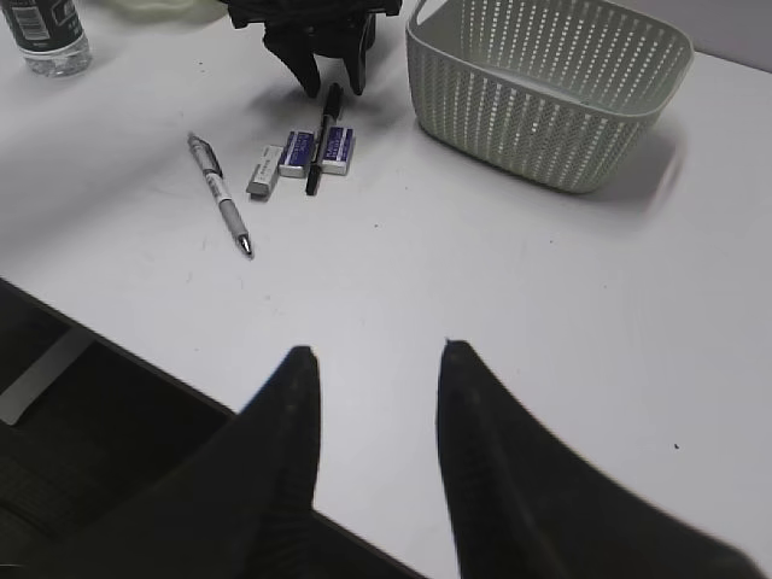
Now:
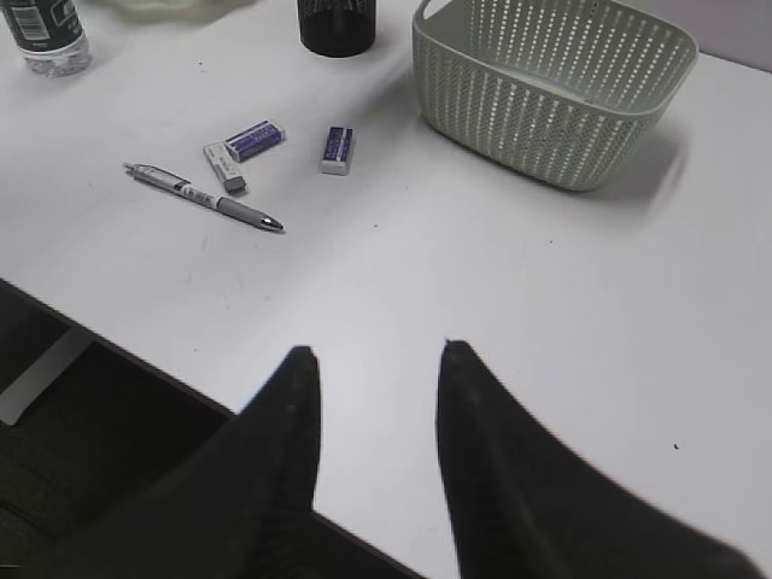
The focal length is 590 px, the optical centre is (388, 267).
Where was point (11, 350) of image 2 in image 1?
[11, 350]
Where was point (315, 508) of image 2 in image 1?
[315, 507]
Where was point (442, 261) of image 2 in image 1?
[441, 261]
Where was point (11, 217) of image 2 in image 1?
[11, 218]
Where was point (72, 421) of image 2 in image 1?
[72, 421]
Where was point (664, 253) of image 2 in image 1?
[662, 254]
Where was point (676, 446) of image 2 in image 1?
[675, 446]
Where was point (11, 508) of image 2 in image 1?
[11, 508]
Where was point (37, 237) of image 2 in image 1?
[38, 237]
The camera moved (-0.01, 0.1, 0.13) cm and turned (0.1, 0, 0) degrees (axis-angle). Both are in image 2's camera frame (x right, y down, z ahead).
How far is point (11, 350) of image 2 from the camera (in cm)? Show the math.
In image 1: (11, 350)
Lens distortion: small
Corrected for the turn = (11, 350) rotated by (-0.1, 0, 0) degrees = (11, 351)
Disparity in y = 351 - 350 = 1 px, too small to triangulate
Depth by eye ≈ 118.0 cm
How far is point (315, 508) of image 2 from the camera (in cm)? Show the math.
In image 1: (315, 507)
Lens distortion: small
Corrected for the turn = (315, 507) rotated by (-0.1, 0, 0) degrees = (315, 508)
Disparity in x = 315 - 315 = 0 px, too small to triangulate
Depth by eye ≈ 31.8 cm
